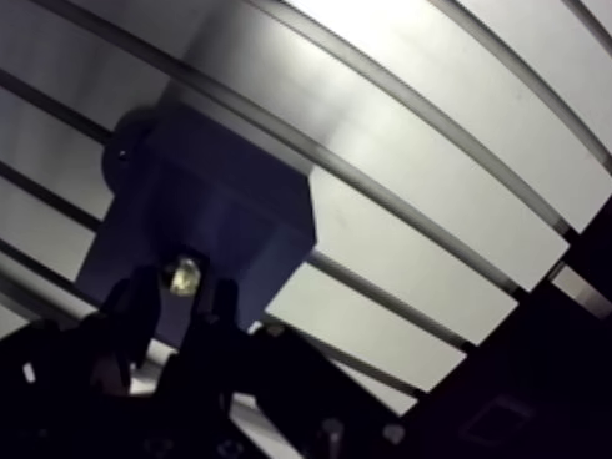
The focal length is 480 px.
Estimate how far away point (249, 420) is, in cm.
31.9
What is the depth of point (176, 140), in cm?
18.1
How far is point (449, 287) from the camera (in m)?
0.270
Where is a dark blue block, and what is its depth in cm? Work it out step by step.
Location: (212, 198)
Edge pixels: (116, 197), (314, 244)
Size in pixels = √((314 - 116)² + (244 - 197)²) = 204 px
Actual size ≈ 7.6 cm
Distance from the camera = focal length · actual size / size in pixels = 480 · 7.6 / 204 = 17.9 cm
